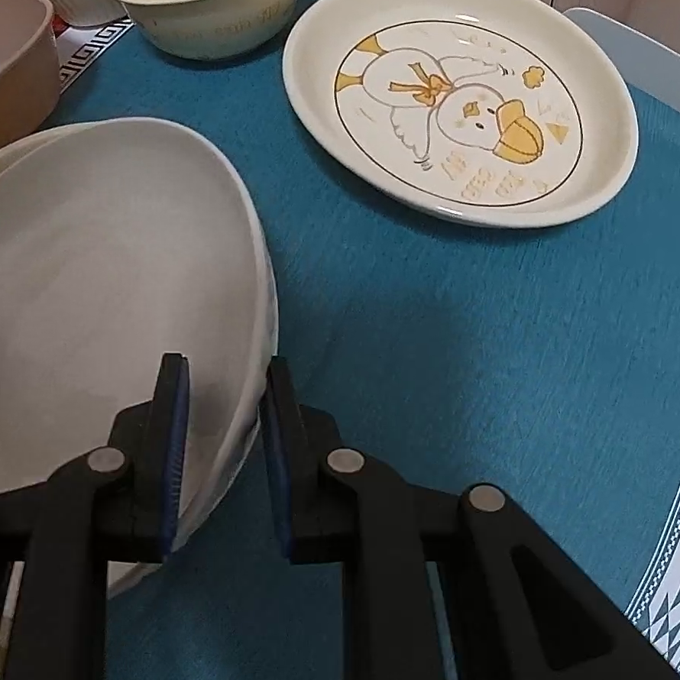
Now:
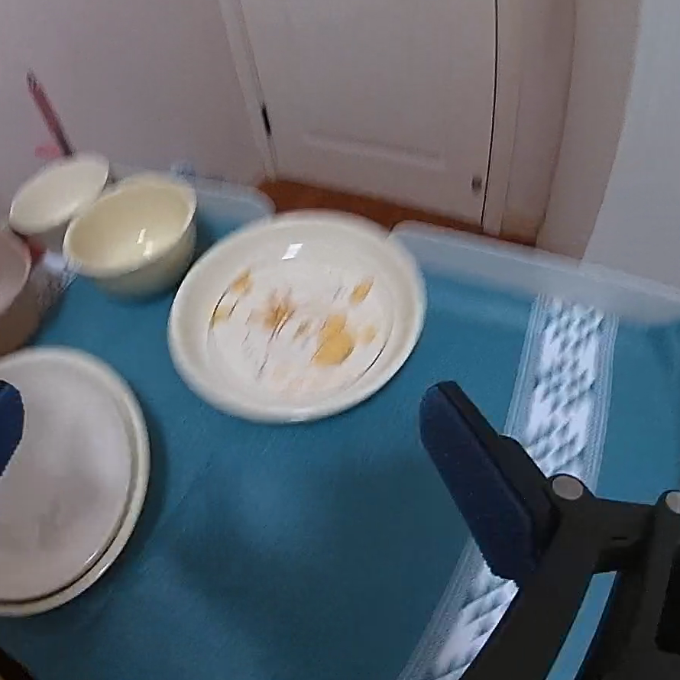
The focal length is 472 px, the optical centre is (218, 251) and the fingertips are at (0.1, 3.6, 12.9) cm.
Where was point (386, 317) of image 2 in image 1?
[578, 116]
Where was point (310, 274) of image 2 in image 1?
[469, 43]
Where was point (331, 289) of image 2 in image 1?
[497, 67]
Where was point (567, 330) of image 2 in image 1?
out of view
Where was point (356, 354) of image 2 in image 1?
[547, 156]
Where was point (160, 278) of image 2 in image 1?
[250, 31]
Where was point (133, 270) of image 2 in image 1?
[216, 5]
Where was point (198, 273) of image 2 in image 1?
[317, 18]
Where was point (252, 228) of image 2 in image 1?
out of view
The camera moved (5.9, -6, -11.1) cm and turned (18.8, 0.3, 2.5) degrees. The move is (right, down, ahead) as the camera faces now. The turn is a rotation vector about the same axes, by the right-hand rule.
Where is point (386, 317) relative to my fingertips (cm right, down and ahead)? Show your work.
In image 1: (578, 116)
Lens distortion: too large to triangulate
Depth ≈ 29.1 cm
Right of the camera ≈ 11.0 cm
Down from the camera ≈ 4.3 cm
From the fingertips = (right, down, depth) - fingertips = (11.0, 4.3, 29.1) - (0.1, 3.6, 12.9) = (10.9, 0.7, 16.2) cm
Would closing now pinch that exact spot? no
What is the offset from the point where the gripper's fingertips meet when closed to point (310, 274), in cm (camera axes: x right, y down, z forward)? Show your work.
In image 1: (469, 43)
Lens distortion: too large to triangulate
Depth ≈ 33.9 cm
Right of the camera = (x - centre x) × depth / focal length = (310 - 218) × 33.9 / 472 = 6.6 cm
Down from the camera = (y - centre y) × depth / focal length = (274 - 251) × 33.9 / 472 = 1.7 cm
From the fingertips = (right, down, depth) - fingertips = (6.6, 1.7, 33.9) - (0.1, 3.6, 12.9) = (6.5, -1.9, 21.0) cm
Would closing now pinch that exact spot? no
